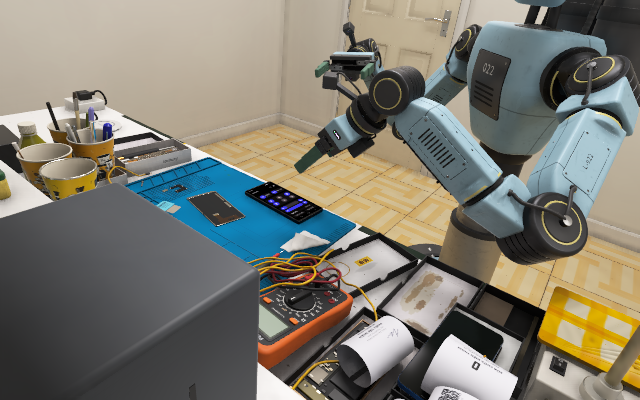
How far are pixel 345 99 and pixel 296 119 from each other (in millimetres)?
543

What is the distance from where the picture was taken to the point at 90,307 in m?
0.15

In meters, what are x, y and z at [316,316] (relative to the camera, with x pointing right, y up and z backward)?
(-0.005, -0.153, -0.525)

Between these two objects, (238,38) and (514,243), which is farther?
(238,38)

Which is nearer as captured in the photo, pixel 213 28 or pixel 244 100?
pixel 213 28

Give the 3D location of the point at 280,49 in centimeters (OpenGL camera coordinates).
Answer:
(-32.5, 123.9, -328.8)

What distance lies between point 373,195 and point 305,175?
489 mm

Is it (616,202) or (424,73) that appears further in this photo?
(424,73)

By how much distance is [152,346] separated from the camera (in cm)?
14.0

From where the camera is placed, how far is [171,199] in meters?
0.83

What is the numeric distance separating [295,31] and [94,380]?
3352 mm

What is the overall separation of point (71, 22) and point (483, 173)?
7.432 feet

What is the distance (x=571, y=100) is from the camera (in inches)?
27.48

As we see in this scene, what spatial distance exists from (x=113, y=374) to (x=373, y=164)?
2.92 meters

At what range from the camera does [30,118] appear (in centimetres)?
115.0

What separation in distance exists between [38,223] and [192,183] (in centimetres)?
72.3

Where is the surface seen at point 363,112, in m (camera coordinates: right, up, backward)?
(0.069, 0.139, -0.636)

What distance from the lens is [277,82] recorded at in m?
3.40

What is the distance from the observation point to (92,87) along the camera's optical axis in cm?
222.5

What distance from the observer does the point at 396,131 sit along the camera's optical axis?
52.53 inches

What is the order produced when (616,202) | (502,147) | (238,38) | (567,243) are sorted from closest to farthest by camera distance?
(567,243) → (502,147) → (616,202) → (238,38)

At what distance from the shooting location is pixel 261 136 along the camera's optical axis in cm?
327.5

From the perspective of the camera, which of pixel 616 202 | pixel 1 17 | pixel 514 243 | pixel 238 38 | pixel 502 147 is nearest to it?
pixel 514 243
